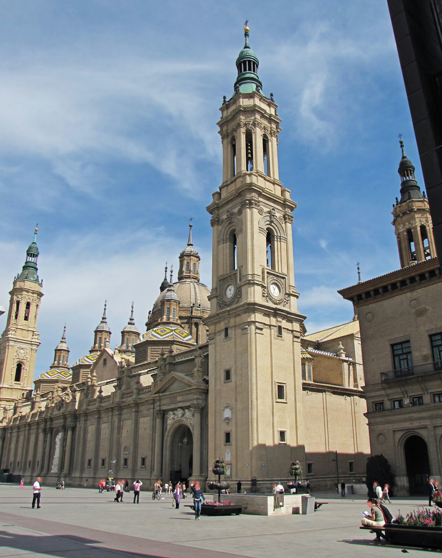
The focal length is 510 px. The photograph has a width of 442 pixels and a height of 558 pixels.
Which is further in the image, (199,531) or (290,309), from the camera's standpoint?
(290,309)

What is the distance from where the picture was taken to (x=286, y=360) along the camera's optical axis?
138ft

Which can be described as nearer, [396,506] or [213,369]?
[396,506]

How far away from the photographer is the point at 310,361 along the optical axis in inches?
1930

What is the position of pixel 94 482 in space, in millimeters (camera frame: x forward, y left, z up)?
(57156, 14179, -22781)

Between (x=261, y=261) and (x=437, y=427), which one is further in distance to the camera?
(x=261, y=261)

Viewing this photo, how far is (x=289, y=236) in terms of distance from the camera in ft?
156

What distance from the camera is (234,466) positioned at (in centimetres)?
3788

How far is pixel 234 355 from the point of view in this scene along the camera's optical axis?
40.8 metres

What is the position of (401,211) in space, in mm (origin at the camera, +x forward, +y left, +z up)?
(61438, -21775, 8172)

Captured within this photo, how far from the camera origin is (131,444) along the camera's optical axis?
51.2 metres

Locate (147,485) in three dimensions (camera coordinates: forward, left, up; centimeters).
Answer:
(4719, 684, -1916)

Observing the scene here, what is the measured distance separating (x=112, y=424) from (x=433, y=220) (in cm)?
4968

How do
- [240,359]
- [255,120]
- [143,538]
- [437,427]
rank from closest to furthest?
[143,538] → [437,427] → [240,359] → [255,120]

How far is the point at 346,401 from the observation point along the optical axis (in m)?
49.3

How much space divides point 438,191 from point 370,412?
87.4 ft

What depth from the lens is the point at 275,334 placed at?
137ft

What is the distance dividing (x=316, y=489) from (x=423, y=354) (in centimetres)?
1591

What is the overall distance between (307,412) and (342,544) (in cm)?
3115

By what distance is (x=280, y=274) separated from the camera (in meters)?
44.5

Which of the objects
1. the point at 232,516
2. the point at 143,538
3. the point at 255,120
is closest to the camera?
the point at 143,538

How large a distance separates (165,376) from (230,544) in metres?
36.1

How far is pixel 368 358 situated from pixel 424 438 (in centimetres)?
709
